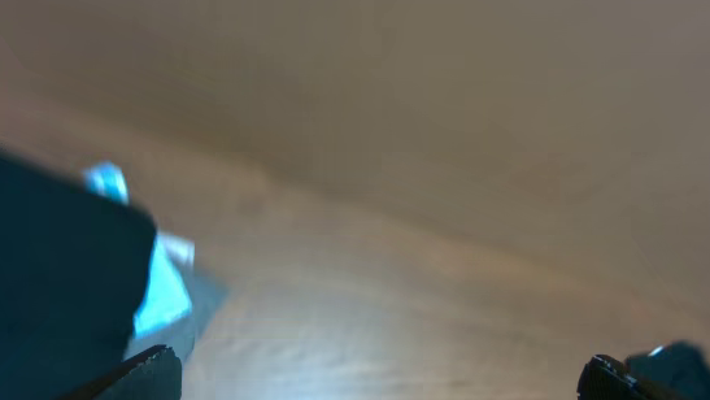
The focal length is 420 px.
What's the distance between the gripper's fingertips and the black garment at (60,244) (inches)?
15.1
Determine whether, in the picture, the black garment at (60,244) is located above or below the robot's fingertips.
above
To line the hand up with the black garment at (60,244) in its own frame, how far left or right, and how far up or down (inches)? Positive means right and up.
(-11.0, -4.1)
